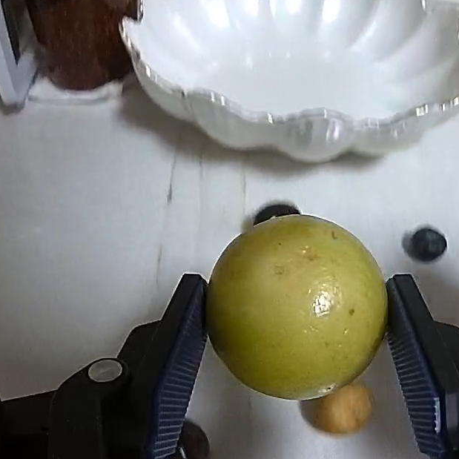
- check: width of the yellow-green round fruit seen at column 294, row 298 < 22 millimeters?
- no
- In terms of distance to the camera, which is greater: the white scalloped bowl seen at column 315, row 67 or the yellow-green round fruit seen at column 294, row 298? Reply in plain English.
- The farther one is the white scalloped bowl.
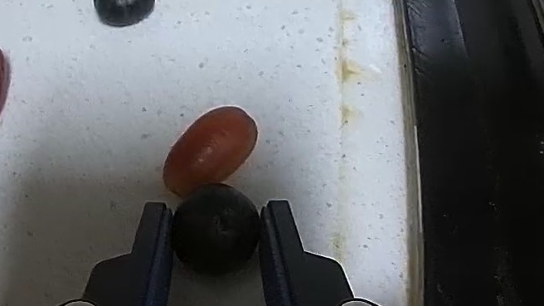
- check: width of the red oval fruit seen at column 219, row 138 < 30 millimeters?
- yes
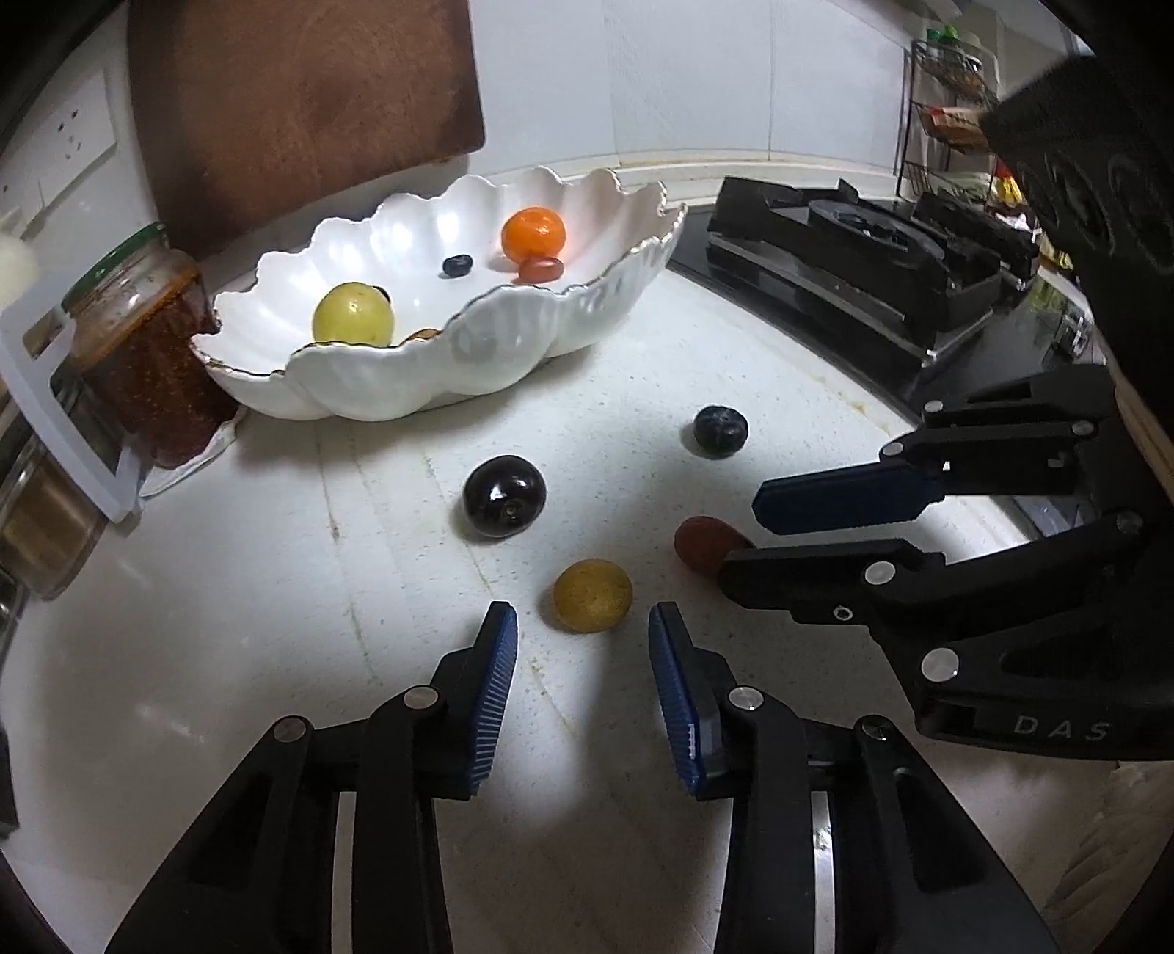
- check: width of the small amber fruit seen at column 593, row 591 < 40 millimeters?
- yes
